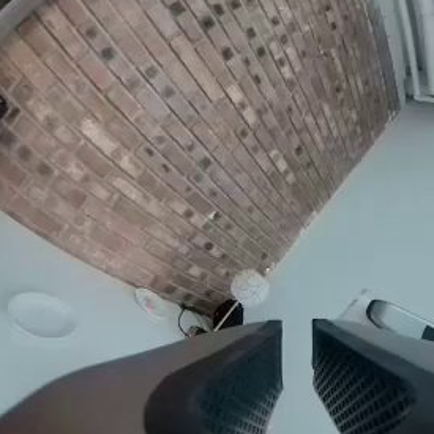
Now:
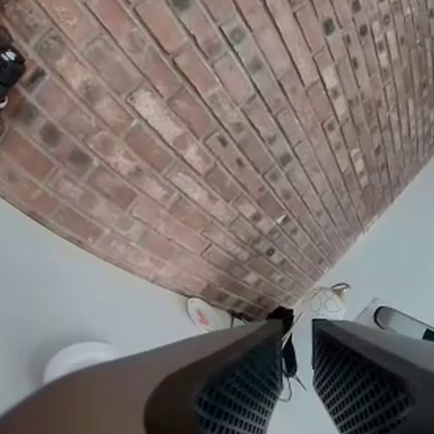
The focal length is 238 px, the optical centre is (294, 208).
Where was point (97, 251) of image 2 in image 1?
[59, 243]
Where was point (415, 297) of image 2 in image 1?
[355, 280]
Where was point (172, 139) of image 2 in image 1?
[110, 152]
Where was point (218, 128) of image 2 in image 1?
[144, 142]
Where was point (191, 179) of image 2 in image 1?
[128, 182]
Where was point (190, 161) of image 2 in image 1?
[125, 169]
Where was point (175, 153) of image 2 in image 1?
[113, 163]
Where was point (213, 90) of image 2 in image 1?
[137, 114]
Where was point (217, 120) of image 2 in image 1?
[142, 136]
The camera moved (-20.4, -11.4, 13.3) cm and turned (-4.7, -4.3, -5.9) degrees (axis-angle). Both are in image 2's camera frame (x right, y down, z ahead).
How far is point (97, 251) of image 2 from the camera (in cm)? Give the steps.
Match in image 1: (59, 243)
Lens distortion: too large to triangulate
Depth ≈ 47.1 cm
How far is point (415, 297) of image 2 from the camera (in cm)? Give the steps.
Match in image 1: (355, 280)
Lens distortion: too large to triangulate
Depth ≈ 98.1 cm
